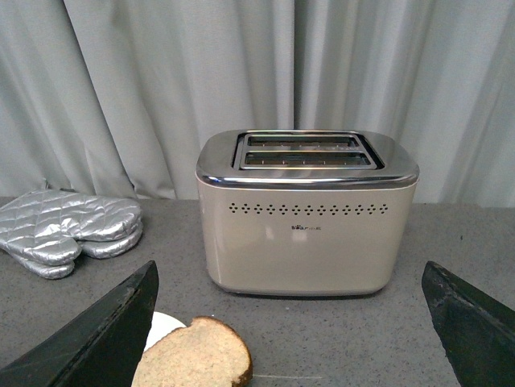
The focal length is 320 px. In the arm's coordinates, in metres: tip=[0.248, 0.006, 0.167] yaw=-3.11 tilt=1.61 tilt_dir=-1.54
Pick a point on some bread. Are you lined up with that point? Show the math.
Bread: pixel (204, 354)
Going straight down, the gripper lands: below the image
Error right in the image ≈ -0.070 m
Error up in the image ≈ 0.134 m
Image right, in the arm's axes = (cos(yaw), sin(yaw)) = (cos(-3.11), sin(-3.11)) = (-1.000, -0.032)
Image up, in the arm's axes = (-sin(yaw), cos(yaw)) = (0.032, -1.000)
Move = error right × image right + error up × image up = -0.070 × (-1.000, -0.032) + 0.134 × (0.032, -1.000) = (0.074, -0.132) m
Goal = tip + move = (0.248, 0.006) + (0.074, -0.132) = (0.322, -0.126) m
Distance to move = √(0.074² + (-0.132)²) = 0.151 m
Lined up (within 0.02 m)? 0.151 ≥ 0.02, so no
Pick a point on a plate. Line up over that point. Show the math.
Plate: pixel (163, 322)
Going straight down, the gripper lands: below the image
Error right in the image ≈ -0.125 m
Error up in the image ≈ 0.181 m
Image right, in the arm's axes = (cos(yaw), sin(yaw)) = (cos(-3.11), sin(-3.11)) = (-1.000, -0.032)
Image up, in the arm's axes = (-sin(yaw), cos(yaw)) = (0.032, -1.000)
Move = error right × image right + error up × image up = -0.125 × (-1.000, -0.032) + 0.181 × (0.032, -1.000) = (0.131, -0.177) m
Goal = tip + move = (0.248, 0.006) + (0.131, -0.177) = (0.379, -0.171) m
Distance to move = √(0.131² + (-0.177)²) = 0.220 m
Already lined up (within 0.02 m)? 0.220 ≥ 0.02, so no
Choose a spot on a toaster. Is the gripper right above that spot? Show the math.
Toaster: pixel (304, 209)
Going straight down, the gripper lands: below the image
Error right in the image ≈ 0.037 m
Error up in the image ≈ 0.214 m
Image right, in the arm's axes = (cos(yaw), sin(yaw)) = (cos(-3.11), sin(-3.11)) = (-1.000, -0.032)
Image up, in the arm's axes = (-sin(yaw), cos(yaw)) = (0.032, -1.000)
Move = error right × image right + error up × image up = 0.037 × (-1.000, -0.032) + 0.214 × (0.032, -1.000) = (-0.030, -0.215) m
Goal = tip + move = (0.248, 0.006) + (-0.030, -0.215) = (0.218, -0.209) m
Distance to move = √((-0.030)² + (-0.215)²) = 0.217 m
Lined up (within 0.02 m)? 0.217 ≥ 0.02, so no
